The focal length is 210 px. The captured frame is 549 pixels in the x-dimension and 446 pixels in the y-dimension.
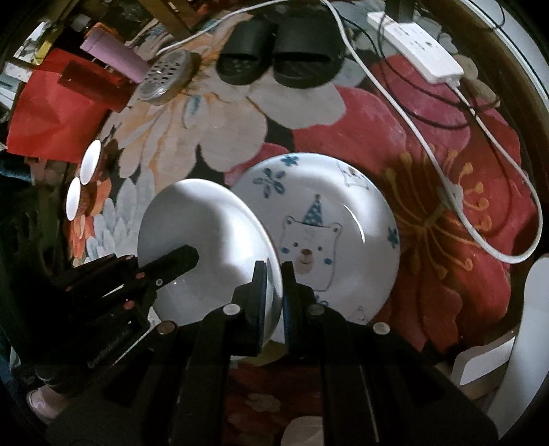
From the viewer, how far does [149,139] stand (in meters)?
0.34

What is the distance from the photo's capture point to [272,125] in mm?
267

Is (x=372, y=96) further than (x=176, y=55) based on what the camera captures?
No

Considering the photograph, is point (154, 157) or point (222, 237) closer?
point (222, 237)

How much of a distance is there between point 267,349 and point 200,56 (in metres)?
0.54

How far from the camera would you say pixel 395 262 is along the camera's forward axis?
0.15 m

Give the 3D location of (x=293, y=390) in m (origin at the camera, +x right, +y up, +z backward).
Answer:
(0.032, -0.244, -0.223)

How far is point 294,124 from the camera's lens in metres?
0.26

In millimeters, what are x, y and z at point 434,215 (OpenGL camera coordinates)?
(196, 3, -197)

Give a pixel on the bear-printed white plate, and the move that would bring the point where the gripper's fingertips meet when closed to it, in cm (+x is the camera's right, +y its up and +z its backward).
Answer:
[329,233], offset (5.7, 2.1, -7.4)

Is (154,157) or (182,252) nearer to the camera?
(182,252)

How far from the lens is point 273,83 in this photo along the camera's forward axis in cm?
27.3

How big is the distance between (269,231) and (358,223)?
9.3cm

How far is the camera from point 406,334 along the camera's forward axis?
190mm

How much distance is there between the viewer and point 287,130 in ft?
0.85

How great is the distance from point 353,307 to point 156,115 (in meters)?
0.46

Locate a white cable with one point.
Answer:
(440, 172)

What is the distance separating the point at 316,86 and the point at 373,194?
189 mm

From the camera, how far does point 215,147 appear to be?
29.0 centimetres
